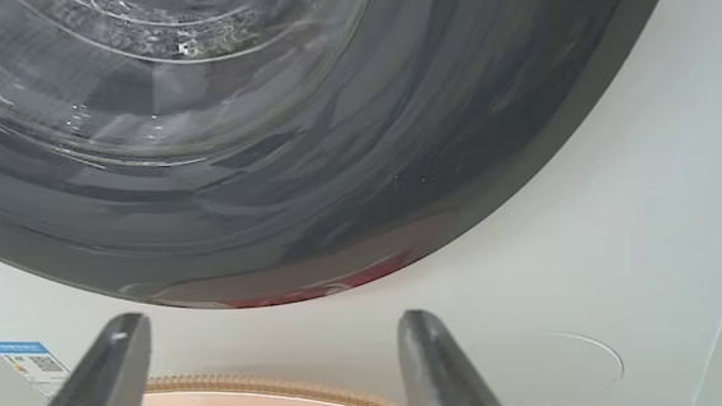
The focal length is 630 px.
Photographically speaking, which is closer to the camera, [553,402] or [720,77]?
[720,77]

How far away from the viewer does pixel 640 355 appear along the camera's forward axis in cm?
45.0

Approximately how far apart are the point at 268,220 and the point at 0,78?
0.607 feet

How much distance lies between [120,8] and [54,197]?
0.123 m

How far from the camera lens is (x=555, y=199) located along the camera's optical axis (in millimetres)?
377

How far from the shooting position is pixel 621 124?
1.113 feet

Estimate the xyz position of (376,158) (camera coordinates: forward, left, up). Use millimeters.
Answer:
(347, -8, 23)

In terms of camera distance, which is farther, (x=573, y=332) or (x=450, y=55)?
(x=573, y=332)

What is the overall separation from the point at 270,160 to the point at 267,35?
0.217 ft

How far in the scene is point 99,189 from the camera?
39.1cm

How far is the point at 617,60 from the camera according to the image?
29.0cm

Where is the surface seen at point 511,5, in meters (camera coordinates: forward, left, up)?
(0.292, -0.063, 0.082)

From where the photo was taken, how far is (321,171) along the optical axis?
358 mm

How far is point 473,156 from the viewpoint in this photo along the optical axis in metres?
0.333

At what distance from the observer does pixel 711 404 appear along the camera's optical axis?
0.495m

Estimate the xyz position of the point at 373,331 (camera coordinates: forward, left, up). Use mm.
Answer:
(476, -10, -98)

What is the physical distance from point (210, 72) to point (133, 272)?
14.0cm

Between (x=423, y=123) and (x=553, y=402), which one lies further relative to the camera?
(x=553, y=402)

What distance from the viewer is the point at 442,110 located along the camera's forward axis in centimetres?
32.6

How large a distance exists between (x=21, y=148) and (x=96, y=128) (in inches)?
2.02

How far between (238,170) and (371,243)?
0.291ft
